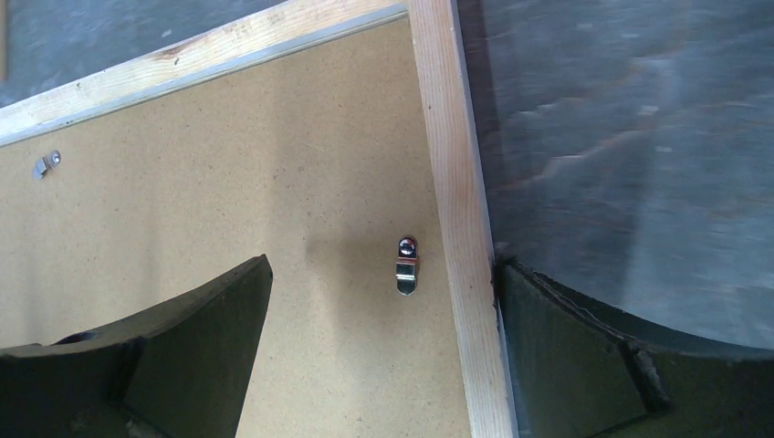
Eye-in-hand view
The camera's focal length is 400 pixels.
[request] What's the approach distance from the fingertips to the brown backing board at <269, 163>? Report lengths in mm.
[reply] 53 mm
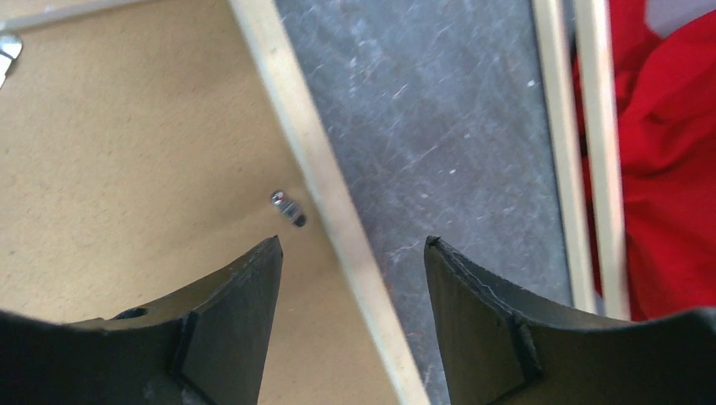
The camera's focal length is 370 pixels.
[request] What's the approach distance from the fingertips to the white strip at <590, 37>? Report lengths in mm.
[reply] 144 mm
